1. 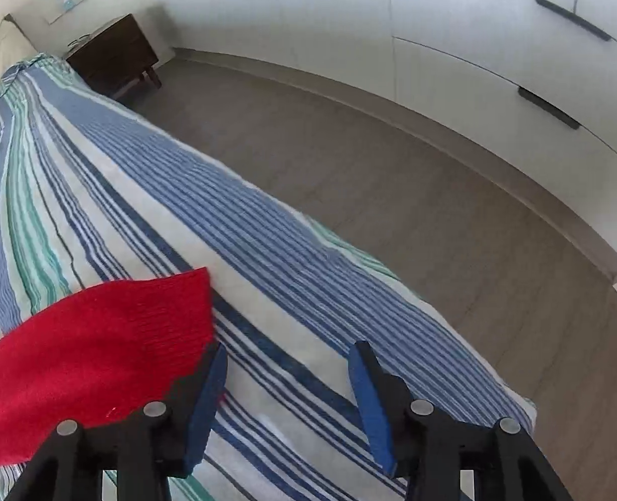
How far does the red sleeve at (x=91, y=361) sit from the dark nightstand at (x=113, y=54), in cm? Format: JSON {"estimate_cm": 151.5}
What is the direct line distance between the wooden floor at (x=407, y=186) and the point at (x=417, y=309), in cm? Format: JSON {"estimate_cm": 70.0}
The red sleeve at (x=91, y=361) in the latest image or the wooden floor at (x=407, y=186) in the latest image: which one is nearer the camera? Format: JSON {"estimate": "red sleeve"}
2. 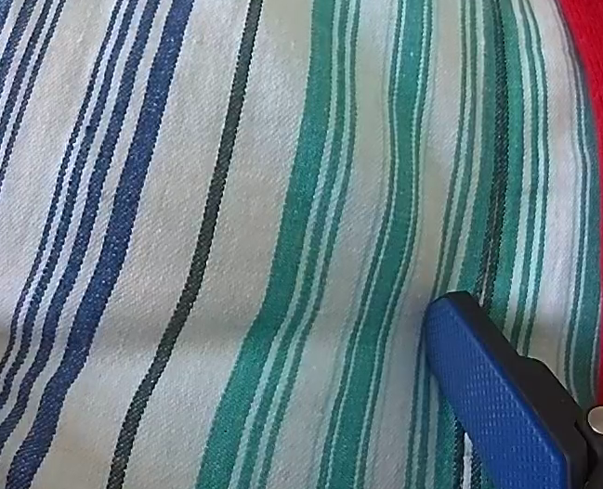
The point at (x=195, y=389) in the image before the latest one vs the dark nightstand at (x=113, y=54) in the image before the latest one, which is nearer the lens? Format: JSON {"estimate": "point at (x=195, y=389) in the image before the latest one"}
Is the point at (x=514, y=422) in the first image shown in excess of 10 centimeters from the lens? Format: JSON {"estimate": false}
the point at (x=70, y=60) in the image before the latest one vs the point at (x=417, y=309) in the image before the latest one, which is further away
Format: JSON {"estimate": "point at (x=70, y=60) in the image before the latest one"}
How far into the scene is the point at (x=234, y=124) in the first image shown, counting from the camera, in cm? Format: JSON {"estimate_cm": 102.5}
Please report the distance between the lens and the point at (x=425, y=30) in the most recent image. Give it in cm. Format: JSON {"estimate_cm": 11.8}
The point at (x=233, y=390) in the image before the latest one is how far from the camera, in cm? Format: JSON {"estimate_cm": 12.8}
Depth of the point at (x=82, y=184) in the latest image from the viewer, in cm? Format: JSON {"estimate_cm": 9.4}
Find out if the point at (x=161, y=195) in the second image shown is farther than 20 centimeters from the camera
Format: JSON {"estimate": false}
